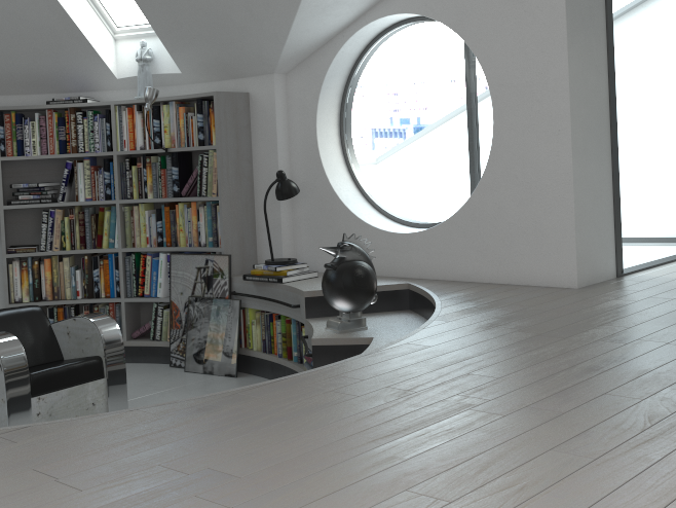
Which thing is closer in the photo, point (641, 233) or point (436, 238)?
point (436, 238)

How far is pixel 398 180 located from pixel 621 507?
24.4m

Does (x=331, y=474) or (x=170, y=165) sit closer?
(x=331, y=474)

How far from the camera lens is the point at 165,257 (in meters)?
6.99

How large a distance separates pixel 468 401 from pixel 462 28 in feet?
10.7

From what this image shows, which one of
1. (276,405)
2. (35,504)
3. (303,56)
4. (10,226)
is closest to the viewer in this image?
(35,504)

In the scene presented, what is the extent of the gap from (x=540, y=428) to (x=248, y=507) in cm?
97

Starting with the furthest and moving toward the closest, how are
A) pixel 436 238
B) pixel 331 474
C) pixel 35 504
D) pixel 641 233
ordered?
pixel 641 233 > pixel 436 238 > pixel 331 474 > pixel 35 504

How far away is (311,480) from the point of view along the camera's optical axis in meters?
2.36

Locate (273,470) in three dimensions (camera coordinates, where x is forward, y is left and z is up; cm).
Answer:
(245, 17, -57)

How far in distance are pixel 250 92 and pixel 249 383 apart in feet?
7.09

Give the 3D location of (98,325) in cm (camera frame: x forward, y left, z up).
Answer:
(528, 140, -42)

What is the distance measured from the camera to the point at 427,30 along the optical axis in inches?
1418

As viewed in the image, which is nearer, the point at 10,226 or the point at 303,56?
the point at 303,56

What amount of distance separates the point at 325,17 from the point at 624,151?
78.9 ft

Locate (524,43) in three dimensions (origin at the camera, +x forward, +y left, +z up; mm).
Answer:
(5435, -1112, 1255)

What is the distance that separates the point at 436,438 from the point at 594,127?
3.39 meters

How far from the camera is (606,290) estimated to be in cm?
529

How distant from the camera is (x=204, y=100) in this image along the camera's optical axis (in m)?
6.72

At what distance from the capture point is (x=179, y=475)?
7.96 ft

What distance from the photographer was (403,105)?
36.3m

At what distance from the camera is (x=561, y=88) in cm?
532

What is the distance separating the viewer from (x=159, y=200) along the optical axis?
6.92 metres
